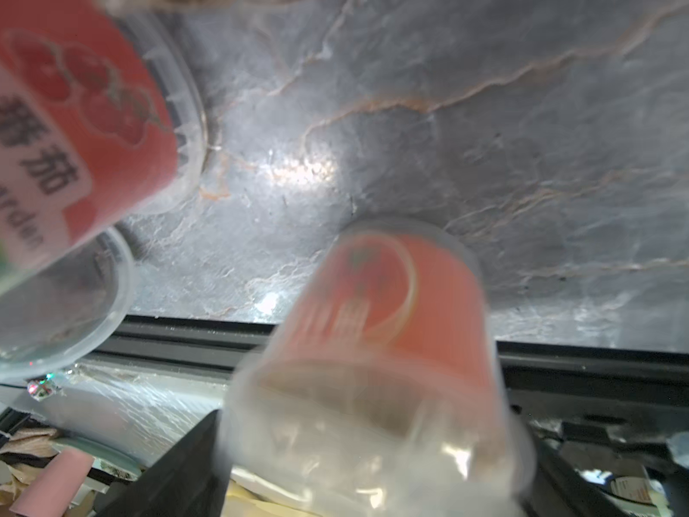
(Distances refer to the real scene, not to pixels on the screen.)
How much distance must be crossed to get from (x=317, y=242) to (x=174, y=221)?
66 mm

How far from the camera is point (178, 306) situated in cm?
17.9

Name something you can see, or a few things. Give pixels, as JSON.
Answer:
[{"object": "red-labelled jar", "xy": [382, 303]}]

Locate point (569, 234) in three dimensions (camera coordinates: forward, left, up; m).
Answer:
(0.087, -0.071, 0.007)

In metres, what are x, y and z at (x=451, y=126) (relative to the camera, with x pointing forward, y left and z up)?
(0.077, -0.029, 0.033)

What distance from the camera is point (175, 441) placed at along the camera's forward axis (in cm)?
41.7

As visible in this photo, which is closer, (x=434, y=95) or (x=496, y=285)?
(x=434, y=95)

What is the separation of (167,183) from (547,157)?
4.46 inches

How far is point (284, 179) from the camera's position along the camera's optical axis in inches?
4.05

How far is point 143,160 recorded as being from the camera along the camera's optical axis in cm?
8.1

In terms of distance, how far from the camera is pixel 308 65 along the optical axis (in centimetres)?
7.8

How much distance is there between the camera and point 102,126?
70 mm

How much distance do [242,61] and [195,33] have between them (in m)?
0.01

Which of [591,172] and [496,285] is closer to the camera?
[591,172]

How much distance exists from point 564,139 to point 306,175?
7.5 cm

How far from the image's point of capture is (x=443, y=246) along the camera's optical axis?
96 mm

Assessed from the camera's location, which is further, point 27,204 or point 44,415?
point 44,415

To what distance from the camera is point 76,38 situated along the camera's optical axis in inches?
2.62
